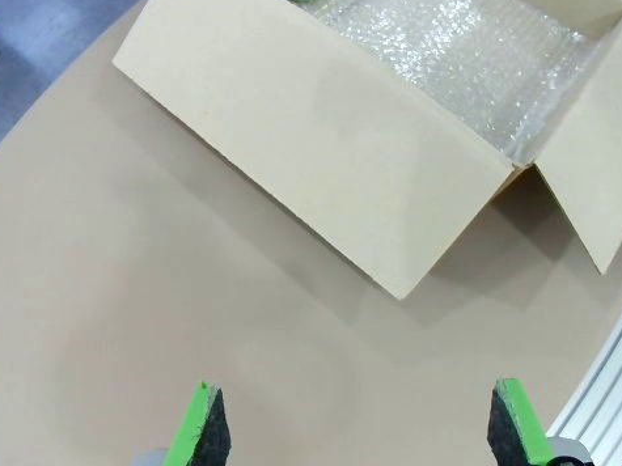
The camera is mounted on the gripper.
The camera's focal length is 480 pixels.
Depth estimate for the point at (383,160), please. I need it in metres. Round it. 0.33 metres.
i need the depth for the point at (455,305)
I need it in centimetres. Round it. 38 centimetres.
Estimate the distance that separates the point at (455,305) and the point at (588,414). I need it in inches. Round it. 11 inches.
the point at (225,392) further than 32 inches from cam No.
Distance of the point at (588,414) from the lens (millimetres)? 485 millimetres.
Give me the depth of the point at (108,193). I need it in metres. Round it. 0.41 metres.
